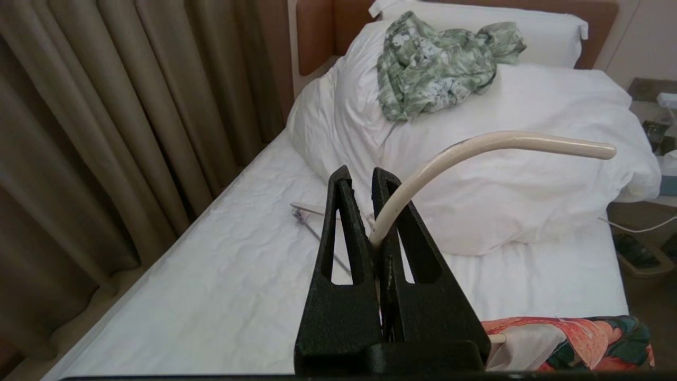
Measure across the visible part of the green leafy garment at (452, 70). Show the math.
Actual size ≈ 31.2 cm
Endpoints: (377, 63), (494, 75)
Apparent size = √((494 − 377)² + (75 − 63)²) = 118 px
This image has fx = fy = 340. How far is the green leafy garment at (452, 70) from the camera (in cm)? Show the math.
Distance = focal length × actual size ÷ apparent size = 340 × 31.2 ÷ 118 = 89.9 cm
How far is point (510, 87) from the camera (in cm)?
93.0
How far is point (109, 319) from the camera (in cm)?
83.8
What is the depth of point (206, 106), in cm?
175.7
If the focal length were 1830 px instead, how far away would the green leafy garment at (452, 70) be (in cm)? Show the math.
Distance = focal length × actual size ÷ apparent size = 1830 × 31.2 ÷ 118 = 483.9 cm
